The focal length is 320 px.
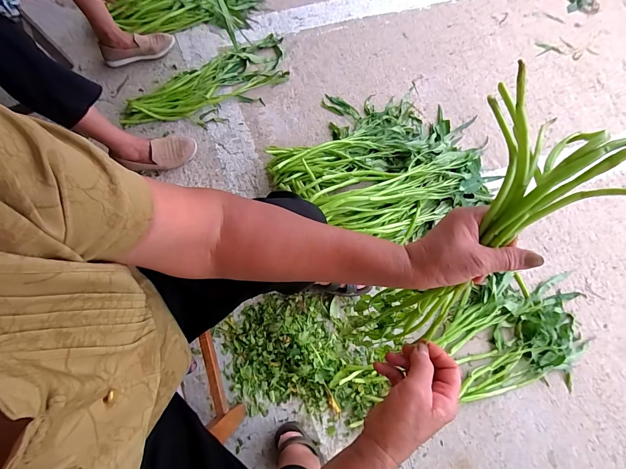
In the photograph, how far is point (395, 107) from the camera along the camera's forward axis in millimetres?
959

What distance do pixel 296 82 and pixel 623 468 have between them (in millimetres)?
1260

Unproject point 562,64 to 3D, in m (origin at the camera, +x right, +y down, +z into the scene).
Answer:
(0.830, -0.565, 1.053)

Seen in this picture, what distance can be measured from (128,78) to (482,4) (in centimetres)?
126.1

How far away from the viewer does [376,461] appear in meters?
0.28

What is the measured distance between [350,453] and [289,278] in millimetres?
174

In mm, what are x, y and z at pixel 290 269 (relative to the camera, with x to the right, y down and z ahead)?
(-22, 35, 313)

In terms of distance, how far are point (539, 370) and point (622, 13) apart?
1315 millimetres

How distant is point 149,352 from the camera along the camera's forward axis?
311mm

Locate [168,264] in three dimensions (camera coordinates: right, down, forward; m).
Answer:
(-0.140, 0.029, 0.307)

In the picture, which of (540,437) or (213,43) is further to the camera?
(213,43)

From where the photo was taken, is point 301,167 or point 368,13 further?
point 368,13

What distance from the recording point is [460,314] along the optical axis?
0.76 metres

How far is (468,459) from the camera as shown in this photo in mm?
679

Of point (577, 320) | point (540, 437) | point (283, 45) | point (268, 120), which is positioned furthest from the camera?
point (283, 45)

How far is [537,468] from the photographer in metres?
0.67

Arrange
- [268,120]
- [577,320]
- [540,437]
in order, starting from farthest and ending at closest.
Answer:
[268,120]
[577,320]
[540,437]

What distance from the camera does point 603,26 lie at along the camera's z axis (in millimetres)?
1110

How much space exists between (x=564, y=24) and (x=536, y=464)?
1.37 meters

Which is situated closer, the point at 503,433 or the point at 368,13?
the point at 503,433

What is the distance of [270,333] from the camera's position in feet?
2.44

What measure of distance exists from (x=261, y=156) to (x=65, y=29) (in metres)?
0.83

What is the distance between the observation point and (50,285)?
21.2 centimetres
